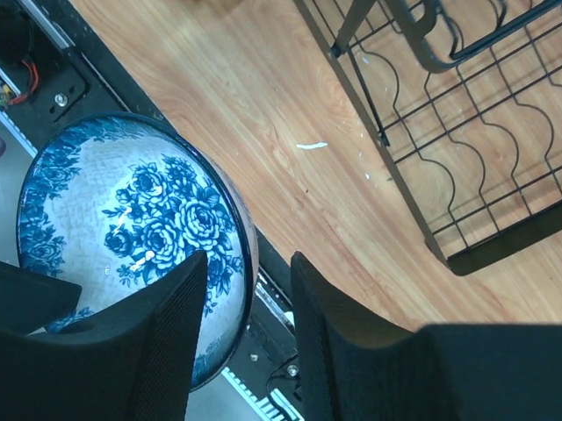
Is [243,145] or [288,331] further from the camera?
[288,331]

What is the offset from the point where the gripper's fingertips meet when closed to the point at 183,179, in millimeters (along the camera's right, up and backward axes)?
(-32, 33, -27)

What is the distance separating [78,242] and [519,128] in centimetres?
43.7

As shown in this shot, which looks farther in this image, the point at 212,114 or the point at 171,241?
the point at 212,114

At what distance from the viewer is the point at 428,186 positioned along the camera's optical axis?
0.433m

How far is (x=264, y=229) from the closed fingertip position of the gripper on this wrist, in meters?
0.306

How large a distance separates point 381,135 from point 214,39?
213mm

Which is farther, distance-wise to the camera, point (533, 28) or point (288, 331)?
point (288, 331)

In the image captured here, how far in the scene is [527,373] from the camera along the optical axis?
3.2cm

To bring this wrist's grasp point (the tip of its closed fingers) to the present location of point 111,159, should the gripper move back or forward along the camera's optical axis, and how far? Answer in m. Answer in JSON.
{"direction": "forward", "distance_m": 0.020}

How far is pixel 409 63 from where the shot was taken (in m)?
0.406

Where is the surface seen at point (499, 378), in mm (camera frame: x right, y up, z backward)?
(18, -14, -32)

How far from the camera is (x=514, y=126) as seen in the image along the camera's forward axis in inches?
16.31

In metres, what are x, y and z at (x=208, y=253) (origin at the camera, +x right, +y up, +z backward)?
(-0.036, -0.021, -0.184)

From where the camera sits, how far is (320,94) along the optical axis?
419 mm

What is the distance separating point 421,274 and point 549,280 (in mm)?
143

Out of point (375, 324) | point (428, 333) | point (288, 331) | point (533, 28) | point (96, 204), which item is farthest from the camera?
point (288, 331)

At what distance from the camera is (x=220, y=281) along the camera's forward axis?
0.178 m

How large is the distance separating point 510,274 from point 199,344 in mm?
411

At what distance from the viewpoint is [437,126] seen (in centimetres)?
41.9

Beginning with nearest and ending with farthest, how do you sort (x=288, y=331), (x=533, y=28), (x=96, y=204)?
(x=96, y=204) → (x=533, y=28) → (x=288, y=331)

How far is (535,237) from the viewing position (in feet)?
1.246

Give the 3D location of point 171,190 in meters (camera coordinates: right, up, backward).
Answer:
(-0.054, 0.010, -0.182)

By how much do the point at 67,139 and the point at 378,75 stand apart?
0.344 m

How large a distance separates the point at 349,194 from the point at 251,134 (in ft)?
0.431

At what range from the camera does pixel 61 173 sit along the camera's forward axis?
0.164 metres

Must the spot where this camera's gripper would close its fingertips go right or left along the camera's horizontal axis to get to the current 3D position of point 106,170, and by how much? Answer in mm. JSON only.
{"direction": "left", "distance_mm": 69}
